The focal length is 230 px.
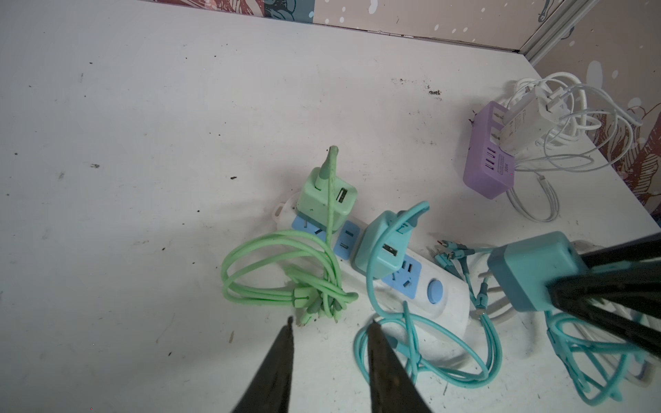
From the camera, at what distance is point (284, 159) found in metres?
0.27

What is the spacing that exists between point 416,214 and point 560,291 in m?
0.10

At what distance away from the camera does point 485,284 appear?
23.6 cm

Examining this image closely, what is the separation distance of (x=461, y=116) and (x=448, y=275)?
0.28 meters

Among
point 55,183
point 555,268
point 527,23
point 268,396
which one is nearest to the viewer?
point 268,396

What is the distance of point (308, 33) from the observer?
1.257ft

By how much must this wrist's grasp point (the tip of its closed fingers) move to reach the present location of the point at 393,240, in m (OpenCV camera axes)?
(0.048, -0.024, 0.076)

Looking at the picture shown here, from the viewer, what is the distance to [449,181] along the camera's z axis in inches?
12.40

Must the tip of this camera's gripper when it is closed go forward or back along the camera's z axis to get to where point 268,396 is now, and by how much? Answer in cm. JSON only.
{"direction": "back", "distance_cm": 3.3}

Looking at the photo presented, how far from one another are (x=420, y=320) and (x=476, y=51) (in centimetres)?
56.7

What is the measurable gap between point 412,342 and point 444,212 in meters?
0.16

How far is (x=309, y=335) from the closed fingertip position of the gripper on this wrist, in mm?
118

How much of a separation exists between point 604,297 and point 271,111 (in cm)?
31.8

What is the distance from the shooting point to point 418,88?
1.283ft

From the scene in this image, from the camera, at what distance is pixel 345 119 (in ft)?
1.04

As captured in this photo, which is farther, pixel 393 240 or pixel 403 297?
pixel 403 297

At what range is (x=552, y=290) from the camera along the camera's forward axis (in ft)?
0.48

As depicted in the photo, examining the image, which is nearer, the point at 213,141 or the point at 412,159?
the point at 213,141

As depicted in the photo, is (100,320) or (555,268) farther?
(100,320)

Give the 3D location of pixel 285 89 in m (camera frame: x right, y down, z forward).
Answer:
(-0.060, -0.142, 0.315)

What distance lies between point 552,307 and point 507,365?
117 millimetres

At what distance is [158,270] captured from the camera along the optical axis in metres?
0.19

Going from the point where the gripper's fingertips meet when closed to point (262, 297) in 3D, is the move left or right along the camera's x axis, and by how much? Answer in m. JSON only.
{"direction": "left", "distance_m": 0.055}

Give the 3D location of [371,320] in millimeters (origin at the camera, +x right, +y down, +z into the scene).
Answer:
(39, 103, 214)

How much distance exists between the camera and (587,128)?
16.83 inches

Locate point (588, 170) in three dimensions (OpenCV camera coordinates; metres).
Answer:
(0.462, -0.051, 0.412)

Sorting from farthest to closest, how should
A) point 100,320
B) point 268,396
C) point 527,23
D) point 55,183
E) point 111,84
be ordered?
point 527,23 → point 111,84 → point 55,183 → point 100,320 → point 268,396
